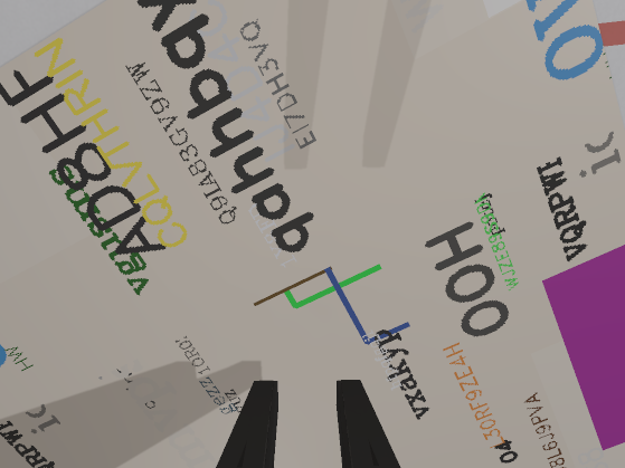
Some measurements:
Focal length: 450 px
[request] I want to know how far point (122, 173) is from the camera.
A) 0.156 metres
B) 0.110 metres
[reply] B
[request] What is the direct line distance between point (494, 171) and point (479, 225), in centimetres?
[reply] 1.4 centimetres
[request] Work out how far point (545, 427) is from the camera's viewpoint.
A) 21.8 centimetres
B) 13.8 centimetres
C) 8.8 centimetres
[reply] B
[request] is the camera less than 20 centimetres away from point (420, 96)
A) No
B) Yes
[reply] B
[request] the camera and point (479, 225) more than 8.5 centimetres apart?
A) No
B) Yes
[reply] B
